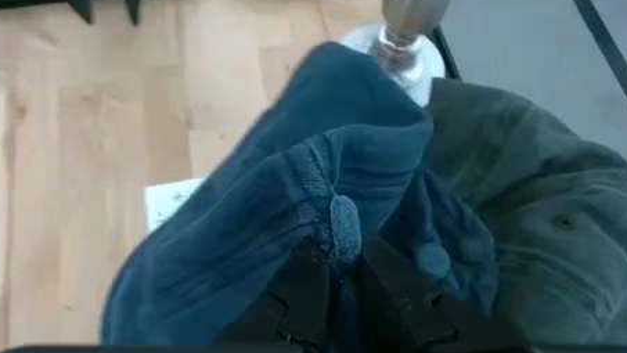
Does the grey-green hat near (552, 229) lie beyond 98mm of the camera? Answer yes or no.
Yes
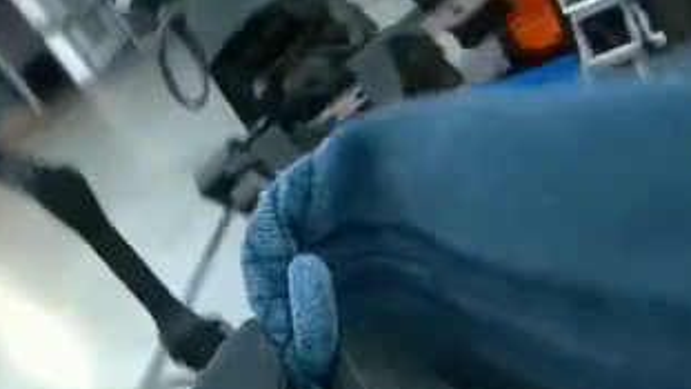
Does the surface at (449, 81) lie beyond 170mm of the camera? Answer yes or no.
Yes
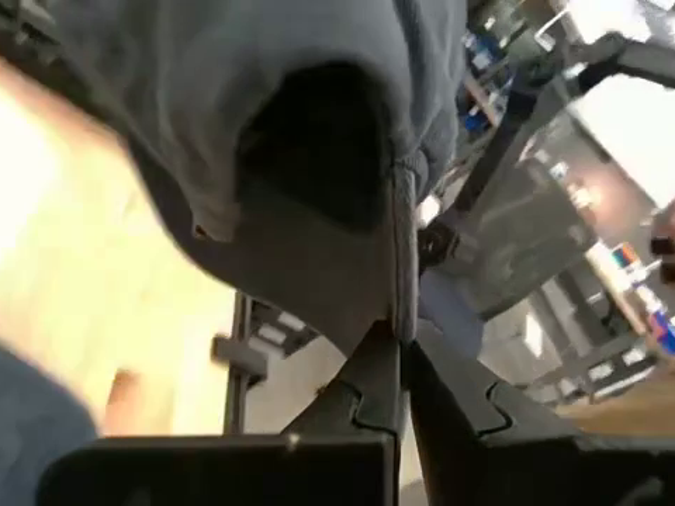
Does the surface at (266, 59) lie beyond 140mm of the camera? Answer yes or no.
No
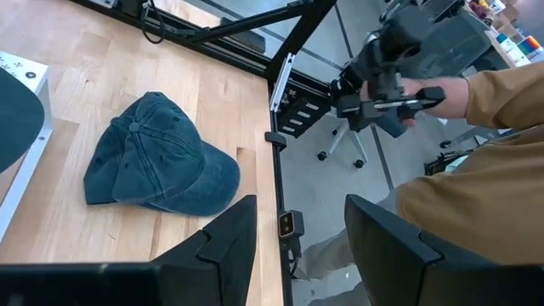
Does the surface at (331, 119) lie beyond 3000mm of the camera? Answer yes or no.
No
